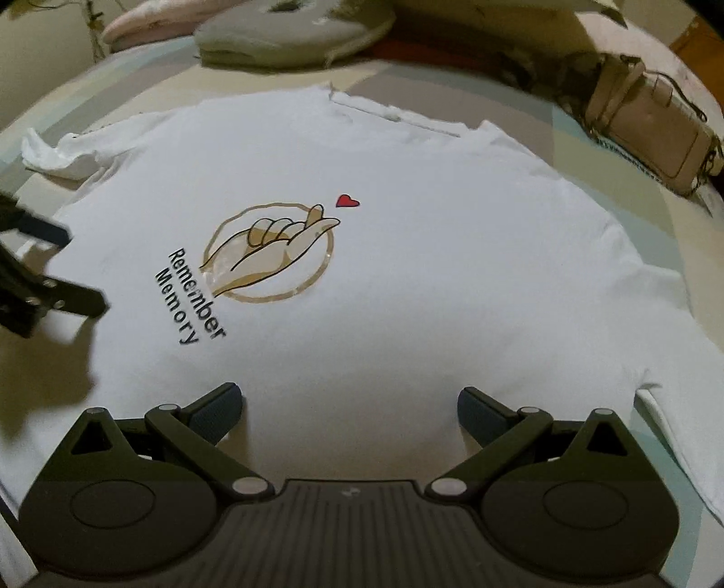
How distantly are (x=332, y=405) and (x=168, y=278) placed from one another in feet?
0.403

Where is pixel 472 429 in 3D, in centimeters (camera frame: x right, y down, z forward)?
(4.5, 4.5, 11.4)

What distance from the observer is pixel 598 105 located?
0.321 m

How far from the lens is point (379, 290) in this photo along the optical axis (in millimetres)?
176

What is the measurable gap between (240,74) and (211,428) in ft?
1.595

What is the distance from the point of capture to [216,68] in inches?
16.08

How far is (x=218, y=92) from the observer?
0.343 metres

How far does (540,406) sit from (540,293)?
70 mm

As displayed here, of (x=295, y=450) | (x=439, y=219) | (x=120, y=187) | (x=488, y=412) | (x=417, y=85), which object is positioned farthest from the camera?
(x=417, y=85)

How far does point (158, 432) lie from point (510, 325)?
165 millimetres

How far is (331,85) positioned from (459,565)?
1.320 ft

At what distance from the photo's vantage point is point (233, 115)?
292 millimetres

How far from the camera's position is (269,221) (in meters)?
0.203

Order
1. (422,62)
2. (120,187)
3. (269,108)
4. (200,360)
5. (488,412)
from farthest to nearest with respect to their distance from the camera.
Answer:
1. (422,62)
2. (269,108)
3. (120,187)
4. (200,360)
5. (488,412)

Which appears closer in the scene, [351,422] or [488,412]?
[488,412]

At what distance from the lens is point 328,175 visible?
0.752 feet

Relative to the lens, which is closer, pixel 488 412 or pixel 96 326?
pixel 488 412

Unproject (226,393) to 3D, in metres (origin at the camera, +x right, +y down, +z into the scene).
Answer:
(-0.046, 0.031, 0.117)

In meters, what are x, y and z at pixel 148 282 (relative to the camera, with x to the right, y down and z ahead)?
(-0.123, -0.017, 0.177)

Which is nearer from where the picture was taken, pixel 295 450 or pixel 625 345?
pixel 295 450

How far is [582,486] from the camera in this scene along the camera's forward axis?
0.157ft

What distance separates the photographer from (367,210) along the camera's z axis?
20.8 cm

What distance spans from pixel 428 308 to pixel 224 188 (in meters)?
0.168
